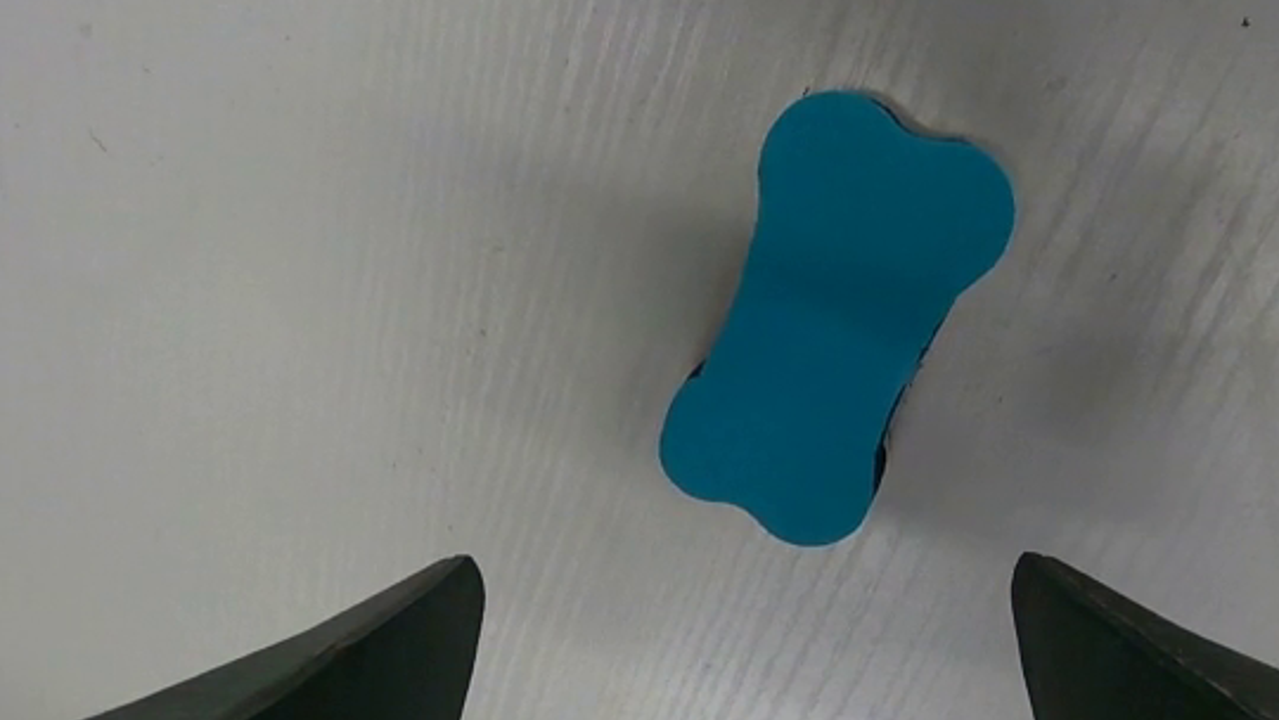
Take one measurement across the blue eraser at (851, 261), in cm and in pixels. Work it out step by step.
Real size: about 6.9 cm
Edges: (733, 505), (915, 130)
Size in the image = sqrt((915 - 733)^2 + (505 - 130)^2) = 417 px
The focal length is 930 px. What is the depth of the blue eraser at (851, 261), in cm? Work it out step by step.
Depth = focal length * real size / size in the image = 930 * 6.9 / 417 = 15.4 cm
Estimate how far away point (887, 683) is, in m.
0.19
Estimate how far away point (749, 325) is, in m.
0.15
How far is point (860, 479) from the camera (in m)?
0.16
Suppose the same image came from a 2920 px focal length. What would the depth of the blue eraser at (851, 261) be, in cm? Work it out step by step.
Depth = focal length * real size / size in the image = 2920 * 6.9 / 417 = 48.3 cm
